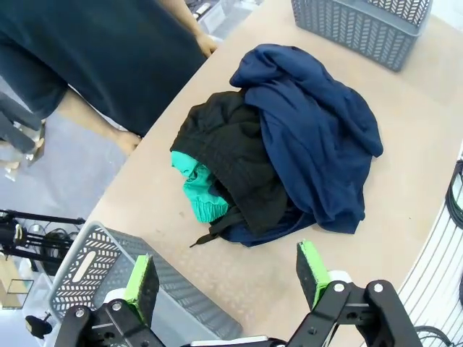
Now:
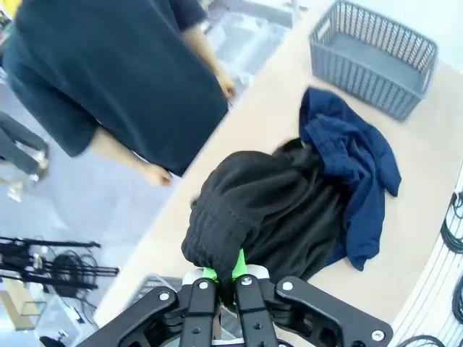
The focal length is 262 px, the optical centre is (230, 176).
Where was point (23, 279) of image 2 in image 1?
[5, 251]
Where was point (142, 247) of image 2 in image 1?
[105, 204]
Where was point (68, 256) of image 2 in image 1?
[57, 233]
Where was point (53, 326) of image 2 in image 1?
[39, 305]
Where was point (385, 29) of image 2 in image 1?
out of view
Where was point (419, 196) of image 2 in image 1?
[418, 153]
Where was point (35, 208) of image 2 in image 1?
[29, 187]
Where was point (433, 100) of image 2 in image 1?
[432, 56]
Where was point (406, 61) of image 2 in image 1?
[401, 16]
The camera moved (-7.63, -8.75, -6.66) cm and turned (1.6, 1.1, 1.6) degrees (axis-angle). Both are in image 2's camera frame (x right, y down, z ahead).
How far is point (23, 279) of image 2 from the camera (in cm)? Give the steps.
Match in image 1: (5, 251)
Lens distortion: too large to triangulate
Depth ≈ 92.2 cm
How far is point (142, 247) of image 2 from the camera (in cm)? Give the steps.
Match in image 1: (105, 204)
Lens distortion: too large to triangulate
Depth ≈ 60.3 cm
